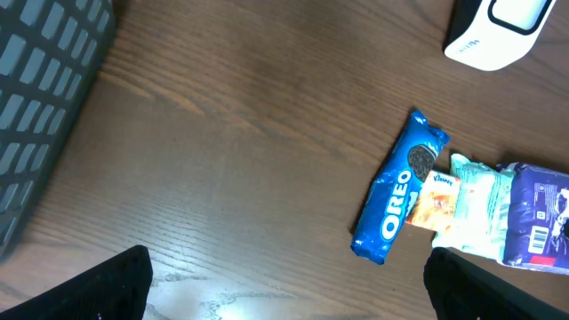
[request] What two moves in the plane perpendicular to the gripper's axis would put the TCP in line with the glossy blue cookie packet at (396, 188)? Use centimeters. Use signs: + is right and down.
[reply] 13.2, 11.1
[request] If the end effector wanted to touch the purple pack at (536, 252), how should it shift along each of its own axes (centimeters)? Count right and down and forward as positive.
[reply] 30.3, 18.0, 19.3
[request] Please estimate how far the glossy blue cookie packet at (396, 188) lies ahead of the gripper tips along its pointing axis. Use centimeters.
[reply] 22.9
